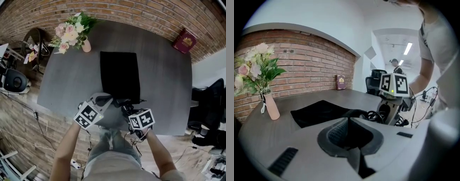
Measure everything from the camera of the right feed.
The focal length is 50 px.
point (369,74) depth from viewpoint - 1.317 m.
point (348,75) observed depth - 1.011 m.
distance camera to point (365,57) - 1.007 m.
